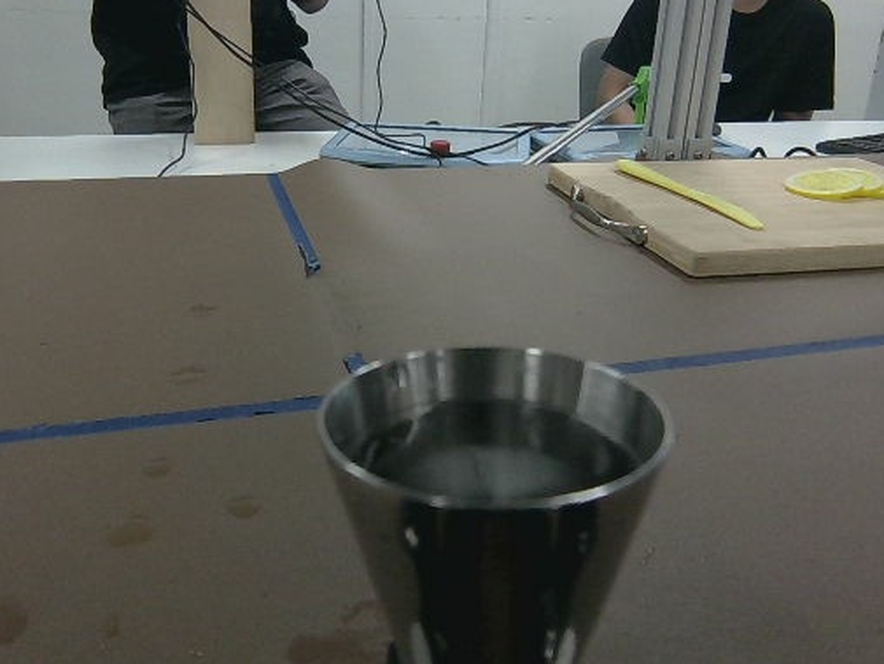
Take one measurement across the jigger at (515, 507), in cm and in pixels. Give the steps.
Physical size ≈ 6.3 cm
Edges: (345, 507), (643, 507)
Size in pixels = 643 − 345 = 298 px
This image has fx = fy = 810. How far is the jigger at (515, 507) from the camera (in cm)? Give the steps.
Distance = focal length × physical size / size in pixels = 810 × 6.3 / 298 = 17.1 cm
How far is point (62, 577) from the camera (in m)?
0.252
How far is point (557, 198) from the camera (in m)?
0.681
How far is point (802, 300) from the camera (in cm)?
48.8
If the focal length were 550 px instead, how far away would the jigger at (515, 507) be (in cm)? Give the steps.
Distance = focal length × physical size / size in pixels = 550 × 6.3 / 298 = 11.6 cm
